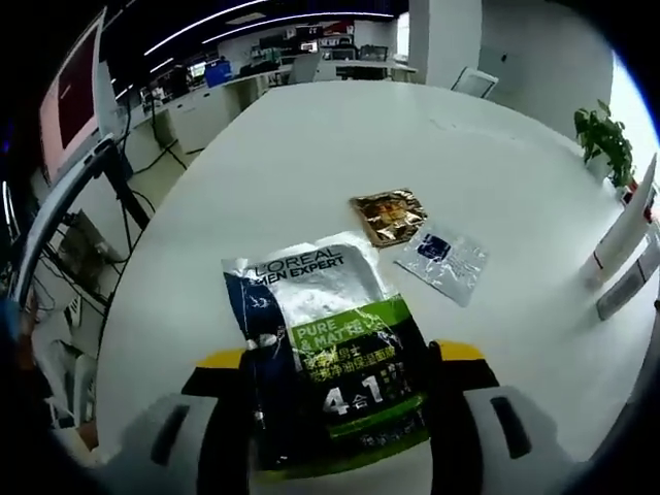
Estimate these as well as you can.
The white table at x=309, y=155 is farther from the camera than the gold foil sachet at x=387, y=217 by 82 millimetres.
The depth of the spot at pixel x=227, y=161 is 286 millimetres.
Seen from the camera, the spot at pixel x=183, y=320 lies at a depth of 134 millimetres.
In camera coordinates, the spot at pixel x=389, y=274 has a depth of 153 millimetres.
